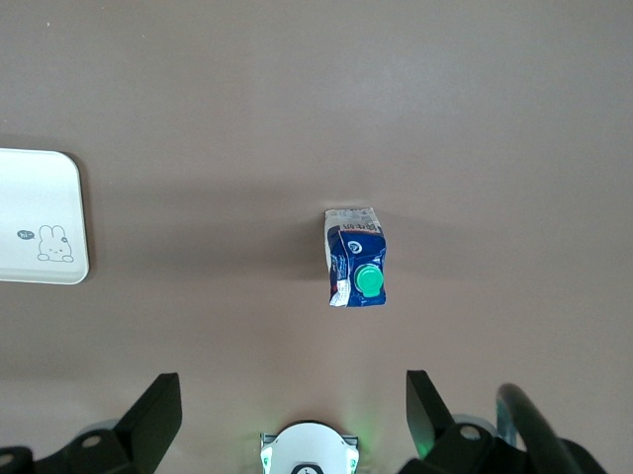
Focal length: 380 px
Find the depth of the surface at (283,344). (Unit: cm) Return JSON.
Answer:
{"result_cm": 67.7}
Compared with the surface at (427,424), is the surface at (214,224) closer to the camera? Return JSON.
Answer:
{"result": false}
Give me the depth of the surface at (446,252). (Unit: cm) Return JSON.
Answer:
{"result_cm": 62.5}
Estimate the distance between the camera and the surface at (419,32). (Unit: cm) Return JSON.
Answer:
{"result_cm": 53.5}
